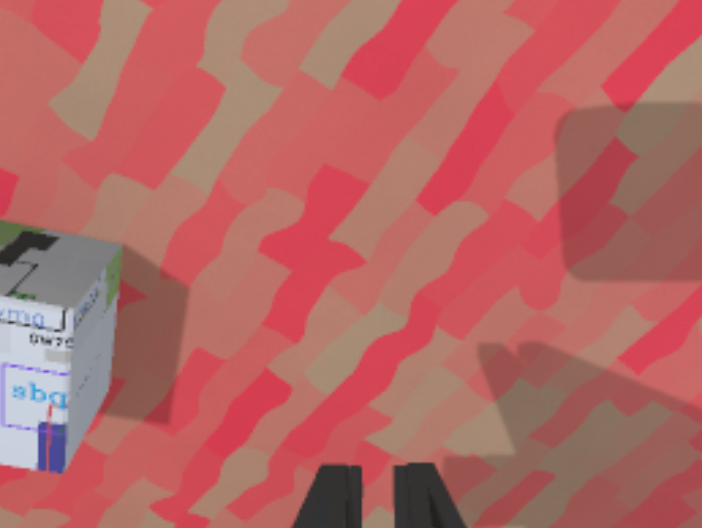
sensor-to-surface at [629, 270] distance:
14.4 centimetres
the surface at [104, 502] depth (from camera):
18.0 centimetres
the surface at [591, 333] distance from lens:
15.3 centimetres
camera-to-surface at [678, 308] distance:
15.0 centimetres
